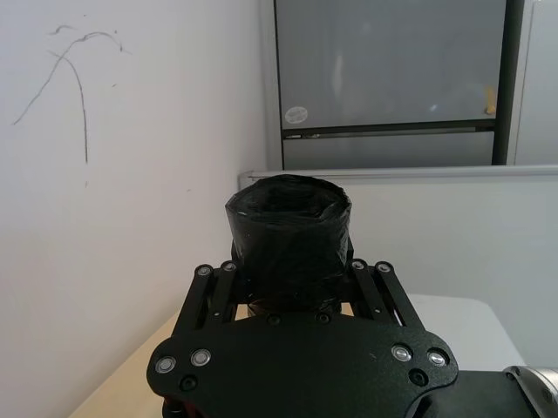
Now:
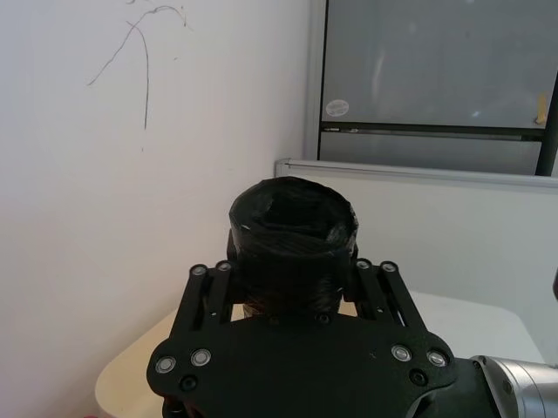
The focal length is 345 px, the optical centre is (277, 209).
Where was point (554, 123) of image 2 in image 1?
[503, 111]
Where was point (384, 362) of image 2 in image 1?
on the gripper
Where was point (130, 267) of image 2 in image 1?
[87, 307]
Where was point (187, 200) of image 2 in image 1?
[145, 228]
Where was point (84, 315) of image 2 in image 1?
[35, 368]
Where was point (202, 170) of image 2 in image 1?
[158, 195]
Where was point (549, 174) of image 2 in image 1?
[505, 162]
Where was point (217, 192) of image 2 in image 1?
[178, 214]
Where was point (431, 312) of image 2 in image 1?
hidden
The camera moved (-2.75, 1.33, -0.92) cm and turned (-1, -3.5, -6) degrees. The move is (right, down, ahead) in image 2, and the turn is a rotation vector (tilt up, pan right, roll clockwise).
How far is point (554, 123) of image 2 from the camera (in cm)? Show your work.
Match in image 1: (503, 111)
Lens distortion: small
Without the rotation = (503, 111) rotated by (1, 3.5, 6) degrees = (546, 126)
Parallax in x = 546 - 554 = -8 px, too small to triangulate
Depth: about 84.6 cm
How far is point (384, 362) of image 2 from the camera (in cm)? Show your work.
Match in image 1: it moves with the camera, so can't triangulate
Depth: about 10.3 cm
